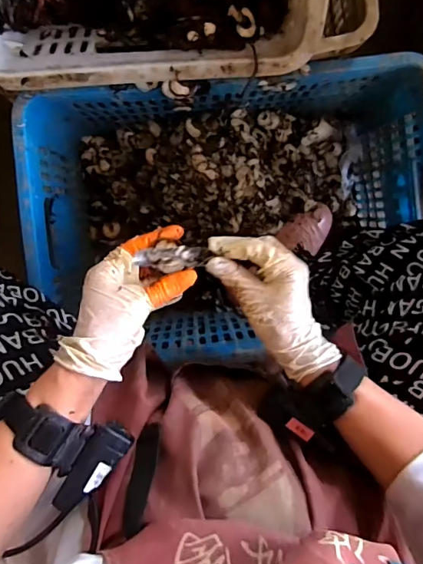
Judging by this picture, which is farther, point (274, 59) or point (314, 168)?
point (314, 168)

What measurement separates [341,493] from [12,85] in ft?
1.608

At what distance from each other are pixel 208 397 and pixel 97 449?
12.1 centimetres

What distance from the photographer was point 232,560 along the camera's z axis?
11.58 inches

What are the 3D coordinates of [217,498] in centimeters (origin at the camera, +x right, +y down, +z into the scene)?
(0.5, 16.9, 37.0)

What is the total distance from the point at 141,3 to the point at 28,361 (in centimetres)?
39.5

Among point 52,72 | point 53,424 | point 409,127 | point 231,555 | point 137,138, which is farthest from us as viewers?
point 137,138

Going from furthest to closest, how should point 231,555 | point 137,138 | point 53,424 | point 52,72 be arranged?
1. point 137,138
2. point 52,72
3. point 53,424
4. point 231,555

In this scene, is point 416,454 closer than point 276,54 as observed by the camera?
Yes

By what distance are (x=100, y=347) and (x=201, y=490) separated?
0.141m

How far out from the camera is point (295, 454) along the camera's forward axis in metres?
0.403

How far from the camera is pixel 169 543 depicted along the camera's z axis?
29.9 centimetres

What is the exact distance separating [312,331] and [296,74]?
300mm

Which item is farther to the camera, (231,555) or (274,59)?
(274,59)

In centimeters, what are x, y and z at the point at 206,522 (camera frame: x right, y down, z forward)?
(-0.3, 16.1, 31.9)

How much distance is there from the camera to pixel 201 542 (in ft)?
0.976

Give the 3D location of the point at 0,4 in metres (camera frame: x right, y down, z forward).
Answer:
(-0.230, -0.302, 0.431)

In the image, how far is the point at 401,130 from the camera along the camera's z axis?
1.872ft

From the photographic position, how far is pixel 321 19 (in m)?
0.385

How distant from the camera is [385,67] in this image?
481 millimetres

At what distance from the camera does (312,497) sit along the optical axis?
383 mm

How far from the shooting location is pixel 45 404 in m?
0.352

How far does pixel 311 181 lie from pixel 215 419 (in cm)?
45.2
